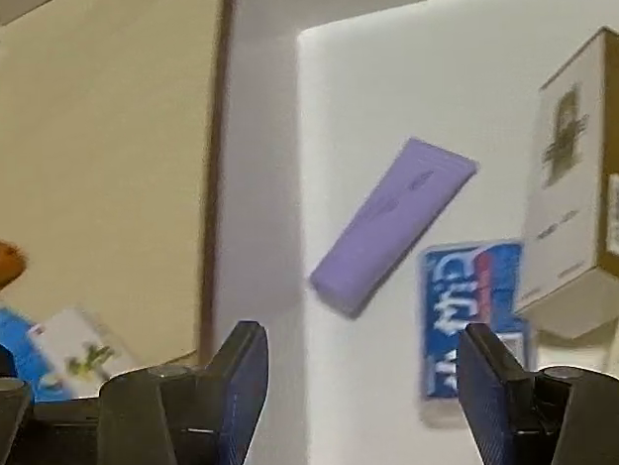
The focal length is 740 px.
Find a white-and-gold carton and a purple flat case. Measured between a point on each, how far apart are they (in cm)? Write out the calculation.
White-and-gold carton: at (590, 180), depth ~ 31.2 cm
Purple flat case: at (394, 216), depth ~ 39.6 cm
Gap in the image plane ~ 8.4 cm
Depth gap = 39.6 - 31.2 = 8.4 cm
Distance = sqrt(gap in the image plane**2 + depth gap**2) = sqrt(8.4**2 + 8.4**2) = 11.9 cm
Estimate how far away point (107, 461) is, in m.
0.073
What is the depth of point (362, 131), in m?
0.454
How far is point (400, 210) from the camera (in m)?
0.398
